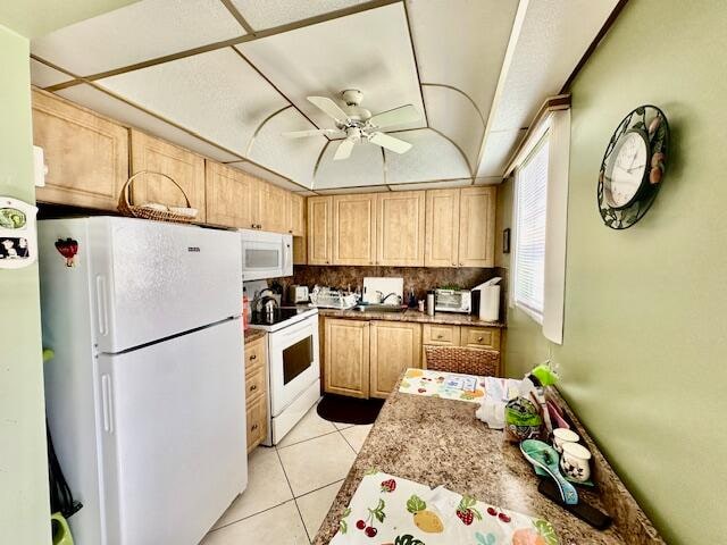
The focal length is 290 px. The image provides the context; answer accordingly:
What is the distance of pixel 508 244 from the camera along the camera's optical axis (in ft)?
8.50

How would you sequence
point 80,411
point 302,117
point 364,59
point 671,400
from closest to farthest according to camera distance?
point 671,400 → point 80,411 → point 364,59 → point 302,117

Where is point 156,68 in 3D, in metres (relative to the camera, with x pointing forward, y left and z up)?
(1.38, 0.97, 0.96)

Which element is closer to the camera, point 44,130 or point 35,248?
point 35,248

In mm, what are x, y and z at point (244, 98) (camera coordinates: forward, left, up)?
(1777, 716, 1052)

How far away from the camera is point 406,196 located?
325cm

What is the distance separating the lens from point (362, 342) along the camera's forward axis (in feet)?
10.2

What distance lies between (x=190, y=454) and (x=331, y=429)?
139 centimetres

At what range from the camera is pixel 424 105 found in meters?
1.88

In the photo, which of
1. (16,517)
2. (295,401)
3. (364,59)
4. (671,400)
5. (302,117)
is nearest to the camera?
(671,400)

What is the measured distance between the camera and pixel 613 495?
0.81 m

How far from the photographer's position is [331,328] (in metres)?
3.18

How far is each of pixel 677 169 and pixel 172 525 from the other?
7.42 feet

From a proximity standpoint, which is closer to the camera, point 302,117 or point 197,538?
point 197,538

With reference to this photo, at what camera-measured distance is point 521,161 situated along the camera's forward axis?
2.11 m

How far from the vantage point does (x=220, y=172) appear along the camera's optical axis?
234cm

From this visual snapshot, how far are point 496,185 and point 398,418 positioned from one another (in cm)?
260

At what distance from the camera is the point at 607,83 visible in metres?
1.00

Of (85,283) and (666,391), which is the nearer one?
(666,391)

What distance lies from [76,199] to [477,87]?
6.88 feet

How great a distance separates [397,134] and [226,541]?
286 cm

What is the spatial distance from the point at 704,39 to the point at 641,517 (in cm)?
107

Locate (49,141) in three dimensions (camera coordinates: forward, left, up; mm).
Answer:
(1351, 1439, 601)
